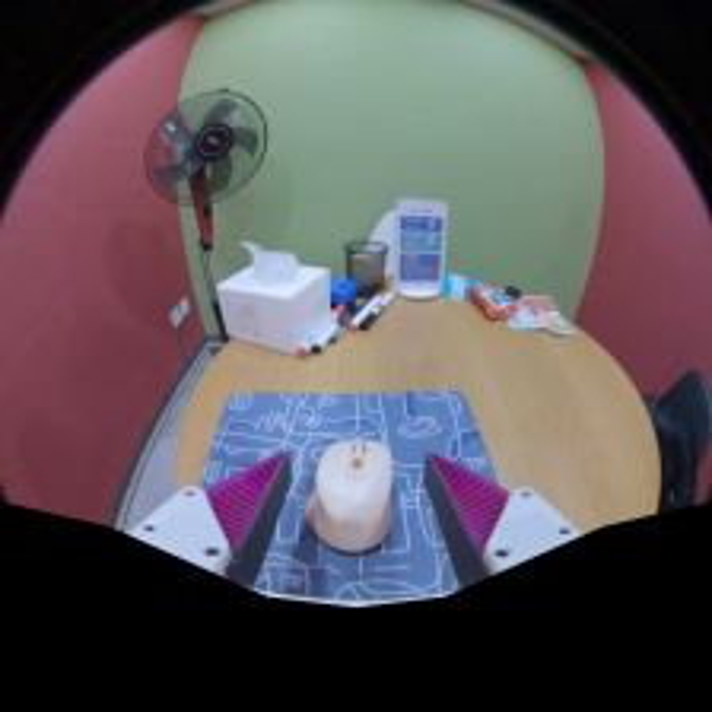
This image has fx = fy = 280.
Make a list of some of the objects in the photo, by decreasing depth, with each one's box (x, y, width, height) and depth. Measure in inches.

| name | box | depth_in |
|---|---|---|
| white wall socket | [168, 296, 23, 31] | 52.4 |
| blue snack packet | [442, 273, 41, 29] | 24.2 |
| red snack packet | [518, 296, 38, 19] | 21.9 |
| black mesh pen holder | [343, 242, 45, 57] | 20.4 |
| red snack packet | [464, 283, 54, 38] | 20.3 |
| blue box | [331, 277, 28, 28] | 19.4 |
| white display stand | [394, 197, 54, 102] | 19.1 |
| marker pen | [350, 289, 35, 42] | 19.1 |
| marker pen | [312, 305, 34, 48] | 17.1 |
| marker pen | [296, 337, 19, 22] | 15.5 |
| white tissue box | [216, 267, 115, 89] | 14.4 |
| white computer mouse | [308, 439, 86, 114] | 7.8 |
| blue mouse pad | [203, 391, 293, 213] | 7.1 |

